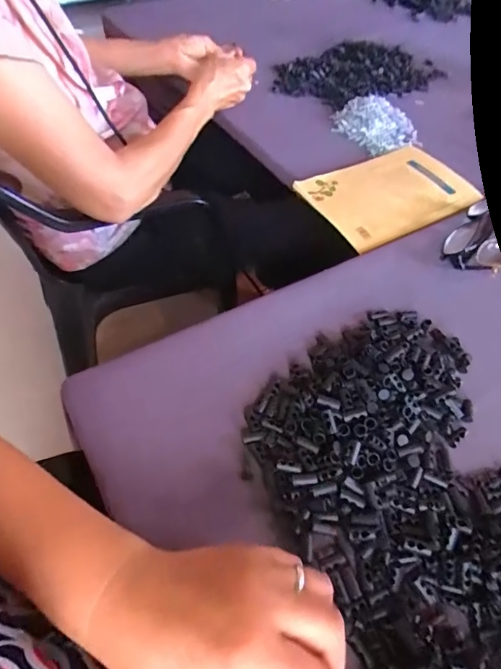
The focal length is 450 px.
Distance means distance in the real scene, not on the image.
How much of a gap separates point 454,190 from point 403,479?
0.43 metres

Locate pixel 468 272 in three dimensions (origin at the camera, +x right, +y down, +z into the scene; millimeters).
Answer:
(235, -67, 481)

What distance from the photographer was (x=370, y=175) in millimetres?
607

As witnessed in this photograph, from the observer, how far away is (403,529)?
0.31 metres

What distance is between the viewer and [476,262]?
1.599 feet

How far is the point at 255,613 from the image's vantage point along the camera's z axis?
21.6 cm

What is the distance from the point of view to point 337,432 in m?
0.34

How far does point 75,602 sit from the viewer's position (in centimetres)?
23.3

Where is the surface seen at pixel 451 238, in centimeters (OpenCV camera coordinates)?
(22.8, -10.8, 50.6)

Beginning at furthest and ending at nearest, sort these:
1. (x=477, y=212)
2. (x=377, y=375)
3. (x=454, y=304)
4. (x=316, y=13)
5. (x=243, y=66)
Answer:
(x=316, y=13)
(x=243, y=66)
(x=477, y=212)
(x=454, y=304)
(x=377, y=375)

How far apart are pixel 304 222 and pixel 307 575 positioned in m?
0.61

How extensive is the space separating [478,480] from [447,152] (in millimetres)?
636

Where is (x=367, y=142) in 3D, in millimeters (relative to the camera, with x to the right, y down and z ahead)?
(176, -290, 675)

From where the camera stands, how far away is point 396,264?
48.3 cm

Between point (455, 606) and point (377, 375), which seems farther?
point (377, 375)

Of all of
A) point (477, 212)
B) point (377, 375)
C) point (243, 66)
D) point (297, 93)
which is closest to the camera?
point (377, 375)

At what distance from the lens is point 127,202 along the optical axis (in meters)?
0.53

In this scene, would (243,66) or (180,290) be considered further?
(180,290)

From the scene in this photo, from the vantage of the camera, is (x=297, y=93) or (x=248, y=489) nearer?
(x=248, y=489)

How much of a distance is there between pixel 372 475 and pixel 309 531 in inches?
2.41

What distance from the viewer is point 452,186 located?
0.60 m

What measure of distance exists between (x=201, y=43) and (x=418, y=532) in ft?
2.57

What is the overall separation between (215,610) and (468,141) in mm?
868
